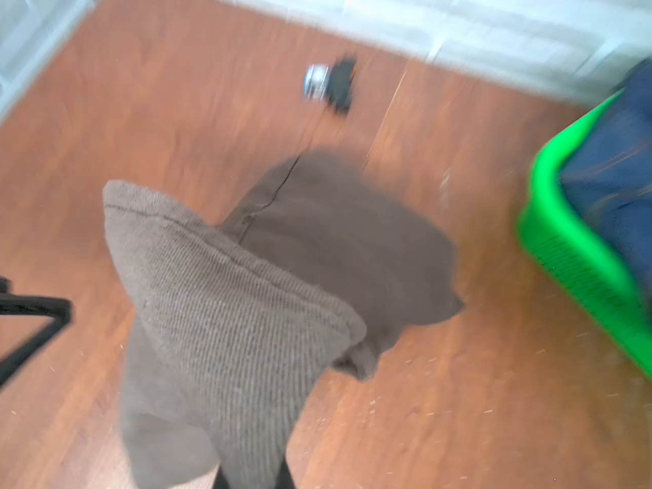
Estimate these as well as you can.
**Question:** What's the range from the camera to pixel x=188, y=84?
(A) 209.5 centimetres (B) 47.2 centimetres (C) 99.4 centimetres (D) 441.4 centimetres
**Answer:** (B) 47.2 centimetres

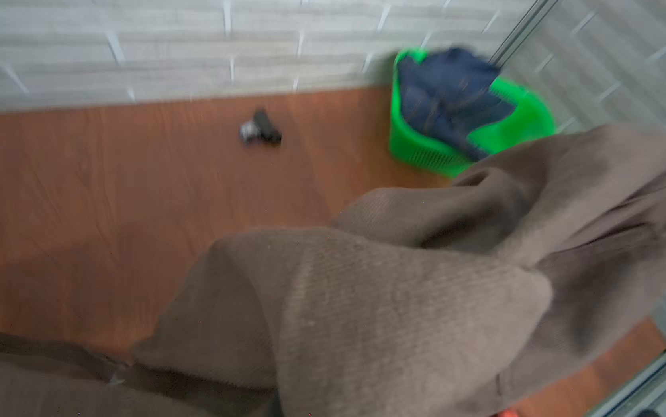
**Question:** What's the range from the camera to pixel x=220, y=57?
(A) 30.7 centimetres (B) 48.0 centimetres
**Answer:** (B) 48.0 centimetres

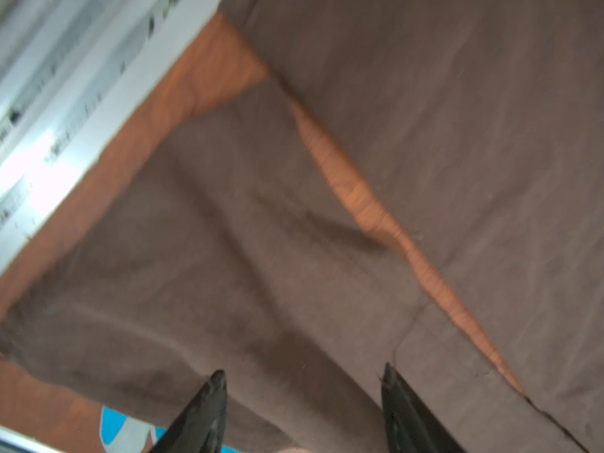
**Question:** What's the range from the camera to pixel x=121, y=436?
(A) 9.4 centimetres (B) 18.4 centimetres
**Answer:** (B) 18.4 centimetres

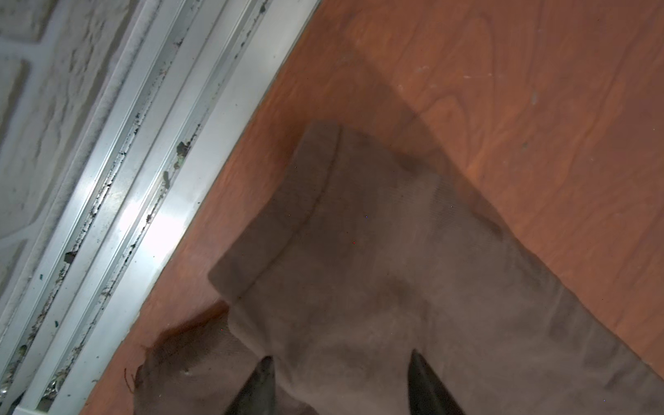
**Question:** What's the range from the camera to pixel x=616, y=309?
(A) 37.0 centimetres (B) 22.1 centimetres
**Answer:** (B) 22.1 centimetres

